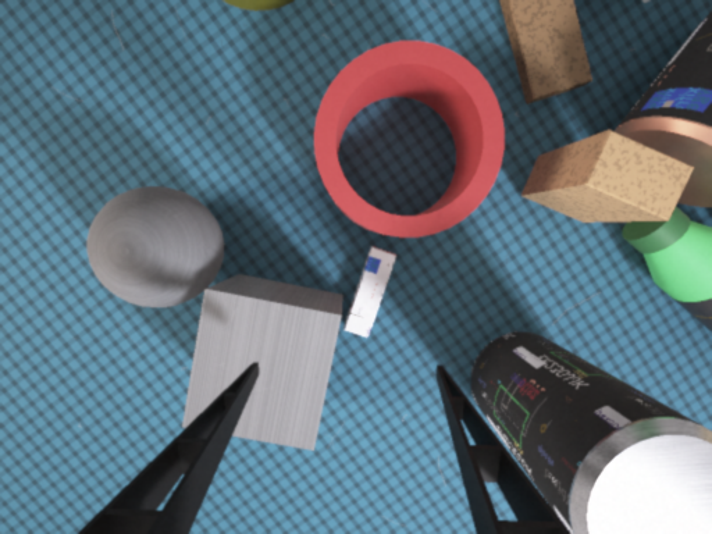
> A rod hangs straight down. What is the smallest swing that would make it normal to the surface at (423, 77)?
90°
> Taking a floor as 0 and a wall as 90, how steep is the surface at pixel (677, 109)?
55°
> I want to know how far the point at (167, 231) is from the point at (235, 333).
5.9 centimeters
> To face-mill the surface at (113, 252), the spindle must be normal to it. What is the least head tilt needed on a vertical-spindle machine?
11°
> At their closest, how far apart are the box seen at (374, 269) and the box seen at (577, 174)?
9.0 centimeters
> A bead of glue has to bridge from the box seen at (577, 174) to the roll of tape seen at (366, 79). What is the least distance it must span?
3.5 centimeters
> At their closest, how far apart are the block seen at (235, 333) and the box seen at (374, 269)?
0.5 centimeters
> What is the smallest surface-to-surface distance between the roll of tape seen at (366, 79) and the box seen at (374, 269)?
0.9 centimeters
